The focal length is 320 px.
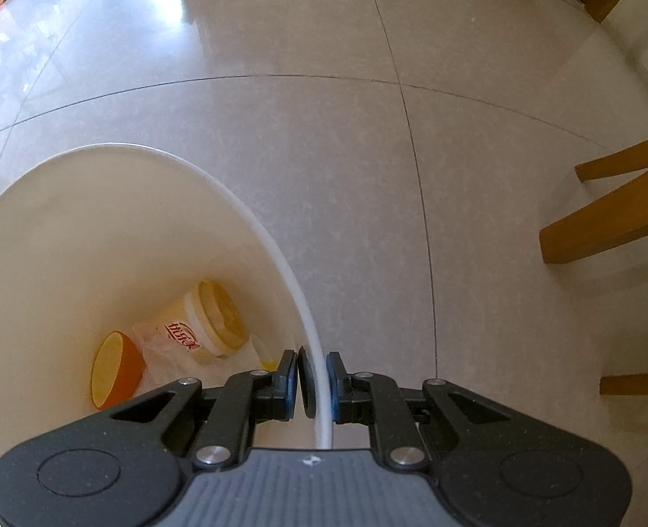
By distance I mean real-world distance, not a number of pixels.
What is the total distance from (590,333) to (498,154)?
1.108 feet

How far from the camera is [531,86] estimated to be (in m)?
0.529

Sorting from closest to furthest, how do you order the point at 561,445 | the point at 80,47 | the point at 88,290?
the point at 561,445, the point at 88,290, the point at 80,47

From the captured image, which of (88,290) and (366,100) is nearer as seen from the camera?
(88,290)

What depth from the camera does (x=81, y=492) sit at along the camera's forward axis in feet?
0.116

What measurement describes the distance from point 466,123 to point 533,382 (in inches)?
15.83

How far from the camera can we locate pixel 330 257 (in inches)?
14.96

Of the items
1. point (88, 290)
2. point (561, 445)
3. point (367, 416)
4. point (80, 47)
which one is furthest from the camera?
point (80, 47)

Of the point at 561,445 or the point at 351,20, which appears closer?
the point at 561,445

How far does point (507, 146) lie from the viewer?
1.550 ft

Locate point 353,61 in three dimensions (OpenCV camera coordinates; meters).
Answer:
(0.044, -0.304, 0.437)

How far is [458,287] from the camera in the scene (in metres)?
0.399

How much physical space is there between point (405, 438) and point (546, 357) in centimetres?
47.3

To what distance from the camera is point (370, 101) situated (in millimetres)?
430

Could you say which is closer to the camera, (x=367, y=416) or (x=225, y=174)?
(x=367, y=416)

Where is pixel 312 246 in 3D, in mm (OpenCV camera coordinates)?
(-13, -19, 380)

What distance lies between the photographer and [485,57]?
0.513 meters

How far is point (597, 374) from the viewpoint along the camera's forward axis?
0.414 metres

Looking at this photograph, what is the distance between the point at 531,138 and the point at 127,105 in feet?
2.128

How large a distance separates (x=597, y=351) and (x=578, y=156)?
0.393 metres

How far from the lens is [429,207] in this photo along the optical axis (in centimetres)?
41.6

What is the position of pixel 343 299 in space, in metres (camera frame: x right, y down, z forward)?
(0.022, 0.040, 0.372)

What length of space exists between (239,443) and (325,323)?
0.304m
